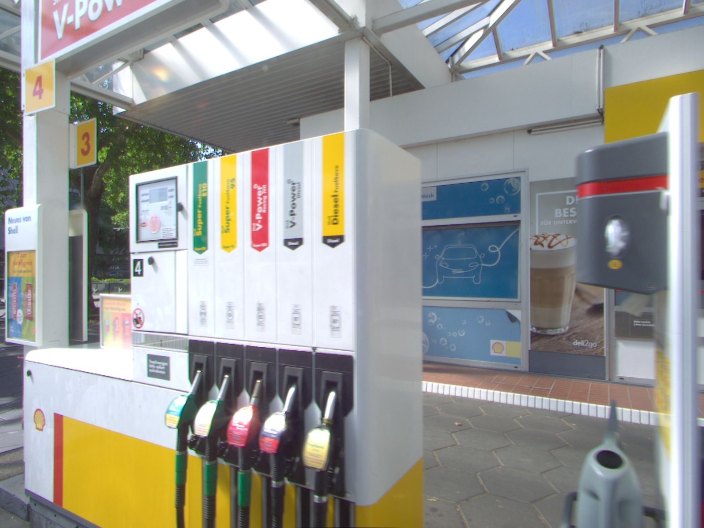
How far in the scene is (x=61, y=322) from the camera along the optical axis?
294 centimetres

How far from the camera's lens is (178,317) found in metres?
17.3

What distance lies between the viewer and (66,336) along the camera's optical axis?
2956mm

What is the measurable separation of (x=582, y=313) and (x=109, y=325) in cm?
561

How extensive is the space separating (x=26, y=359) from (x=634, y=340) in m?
10.0

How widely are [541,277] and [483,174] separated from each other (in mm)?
1665

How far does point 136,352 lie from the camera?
8.64m

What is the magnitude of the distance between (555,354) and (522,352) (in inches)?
16.6

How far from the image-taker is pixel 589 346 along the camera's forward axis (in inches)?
227

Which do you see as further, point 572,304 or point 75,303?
point 572,304

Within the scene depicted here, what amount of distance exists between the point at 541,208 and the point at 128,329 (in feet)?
36.1

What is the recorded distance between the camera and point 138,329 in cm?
1227

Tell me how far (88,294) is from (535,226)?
5.51 metres

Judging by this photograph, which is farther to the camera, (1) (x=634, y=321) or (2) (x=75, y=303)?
(1) (x=634, y=321)

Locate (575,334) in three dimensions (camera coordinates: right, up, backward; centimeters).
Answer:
(301, -92, -586)

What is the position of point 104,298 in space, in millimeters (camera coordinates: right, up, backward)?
(-1498, -202, -2586)

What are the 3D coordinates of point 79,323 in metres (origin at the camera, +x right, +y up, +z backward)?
(-1.89, -0.39, -2.96)

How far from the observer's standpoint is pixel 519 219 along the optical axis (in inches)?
246

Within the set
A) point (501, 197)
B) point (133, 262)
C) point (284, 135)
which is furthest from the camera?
point (501, 197)

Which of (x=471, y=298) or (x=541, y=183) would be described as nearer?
(x=541, y=183)

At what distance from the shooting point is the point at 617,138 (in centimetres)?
117

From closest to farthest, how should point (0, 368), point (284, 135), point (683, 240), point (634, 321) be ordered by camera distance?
1. point (284, 135)
2. point (634, 321)
3. point (0, 368)
4. point (683, 240)

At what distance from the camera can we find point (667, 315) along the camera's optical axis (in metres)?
5.38
